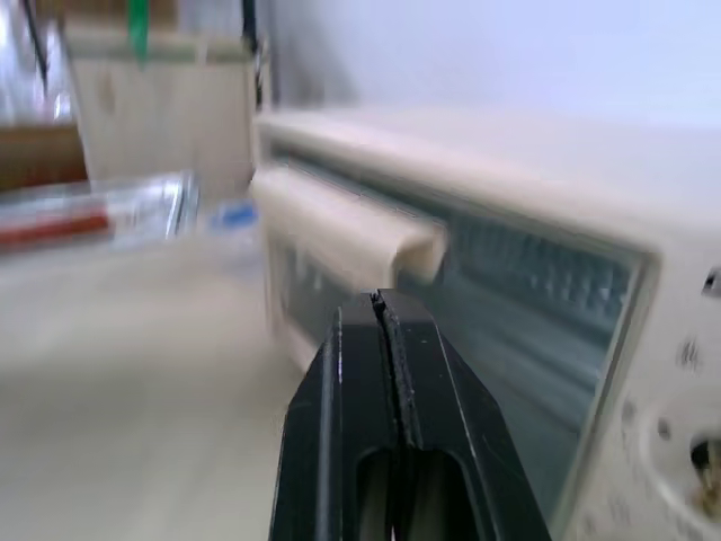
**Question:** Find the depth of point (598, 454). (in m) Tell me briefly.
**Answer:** The depth of point (598, 454) is 0.163 m.

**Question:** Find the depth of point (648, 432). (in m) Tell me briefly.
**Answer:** The depth of point (648, 432) is 0.144 m.

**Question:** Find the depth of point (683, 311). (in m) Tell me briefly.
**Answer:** The depth of point (683, 311) is 0.126 m.

